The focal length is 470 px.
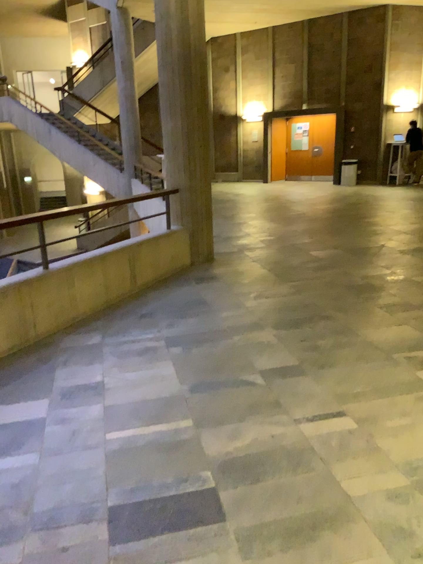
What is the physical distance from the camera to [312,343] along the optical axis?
3.34 metres

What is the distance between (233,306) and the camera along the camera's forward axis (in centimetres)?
412

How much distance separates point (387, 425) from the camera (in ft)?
7.73

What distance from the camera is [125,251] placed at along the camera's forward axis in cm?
450

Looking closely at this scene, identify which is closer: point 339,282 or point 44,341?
point 44,341

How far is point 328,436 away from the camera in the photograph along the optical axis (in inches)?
90.2

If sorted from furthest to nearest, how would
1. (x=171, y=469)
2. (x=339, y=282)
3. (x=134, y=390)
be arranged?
(x=339, y=282) > (x=134, y=390) > (x=171, y=469)

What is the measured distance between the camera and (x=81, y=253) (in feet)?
13.3

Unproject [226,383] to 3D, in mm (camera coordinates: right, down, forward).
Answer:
(99, 651, 2840)

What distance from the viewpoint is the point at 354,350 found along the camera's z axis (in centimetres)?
321

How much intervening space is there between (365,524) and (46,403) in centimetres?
179

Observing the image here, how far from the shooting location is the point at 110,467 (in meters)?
2.13

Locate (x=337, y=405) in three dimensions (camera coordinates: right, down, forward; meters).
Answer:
(0.69, 0.70, 2.55)

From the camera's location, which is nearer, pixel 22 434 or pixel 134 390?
pixel 22 434

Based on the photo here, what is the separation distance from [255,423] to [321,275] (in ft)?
8.96

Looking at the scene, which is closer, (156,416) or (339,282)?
(156,416)

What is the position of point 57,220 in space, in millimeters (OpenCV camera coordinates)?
(-1226, -444, 3750)

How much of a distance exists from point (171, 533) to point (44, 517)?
0.52 meters

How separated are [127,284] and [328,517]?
3141 mm

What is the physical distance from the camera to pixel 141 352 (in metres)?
3.31

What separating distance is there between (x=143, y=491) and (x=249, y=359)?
133 centimetres

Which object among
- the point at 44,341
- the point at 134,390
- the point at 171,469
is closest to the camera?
the point at 171,469

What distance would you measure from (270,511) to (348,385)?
110cm
